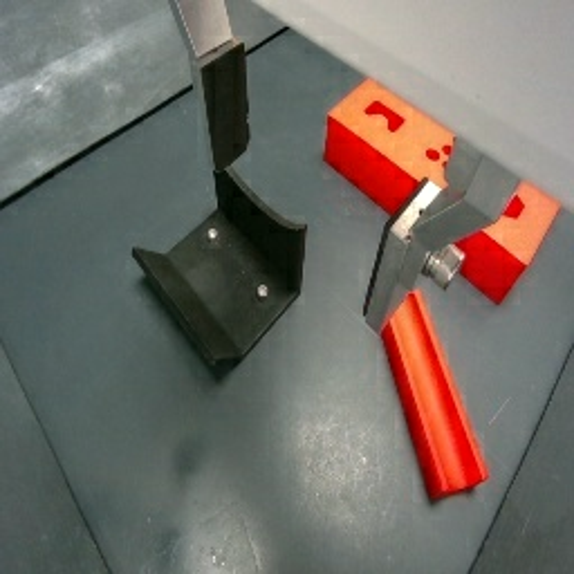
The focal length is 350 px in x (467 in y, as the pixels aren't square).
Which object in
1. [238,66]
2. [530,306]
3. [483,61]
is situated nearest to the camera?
[483,61]

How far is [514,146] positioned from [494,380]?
0.298 m

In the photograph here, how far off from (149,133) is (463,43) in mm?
450

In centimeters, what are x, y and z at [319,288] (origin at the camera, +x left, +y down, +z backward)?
(-3.9, 0.1, -34.9)

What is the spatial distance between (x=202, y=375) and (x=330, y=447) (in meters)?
0.118

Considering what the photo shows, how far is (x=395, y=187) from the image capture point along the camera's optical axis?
370 millimetres

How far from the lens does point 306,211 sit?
0.394 m

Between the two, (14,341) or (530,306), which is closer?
(14,341)

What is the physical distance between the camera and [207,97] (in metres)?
0.144

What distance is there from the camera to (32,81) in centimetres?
39.6

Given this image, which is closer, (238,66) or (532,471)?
(238,66)

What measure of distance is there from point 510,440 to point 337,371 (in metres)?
0.147

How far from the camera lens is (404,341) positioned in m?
0.313

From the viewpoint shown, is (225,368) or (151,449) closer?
(151,449)

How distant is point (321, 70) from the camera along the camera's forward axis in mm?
519

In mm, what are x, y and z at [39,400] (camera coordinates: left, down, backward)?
(205, 72, -294)

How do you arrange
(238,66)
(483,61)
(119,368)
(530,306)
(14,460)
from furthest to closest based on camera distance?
(530,306), (119,368), (14,460), (238,66), (483,61)

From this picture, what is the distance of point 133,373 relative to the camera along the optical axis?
1.004 feet

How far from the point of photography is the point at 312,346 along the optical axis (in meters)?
0.320

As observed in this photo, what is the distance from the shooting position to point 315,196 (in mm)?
404

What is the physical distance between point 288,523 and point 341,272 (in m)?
0.184

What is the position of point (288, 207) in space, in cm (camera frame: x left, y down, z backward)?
(-0.9, -6.7, -39.6)

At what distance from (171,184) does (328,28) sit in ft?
1.180
